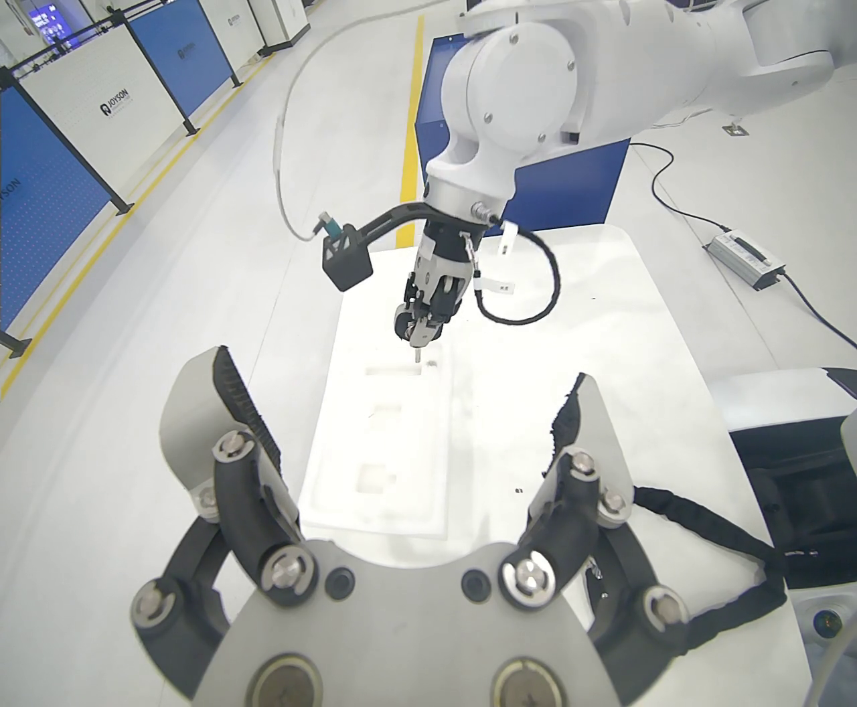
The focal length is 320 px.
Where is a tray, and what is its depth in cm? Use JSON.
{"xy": [349, 429], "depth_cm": 48.3}
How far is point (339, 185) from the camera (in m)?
2.112
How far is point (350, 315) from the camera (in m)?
0.649
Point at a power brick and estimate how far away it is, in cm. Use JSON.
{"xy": [746, 258], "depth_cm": 114.6}
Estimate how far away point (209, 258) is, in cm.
194.7
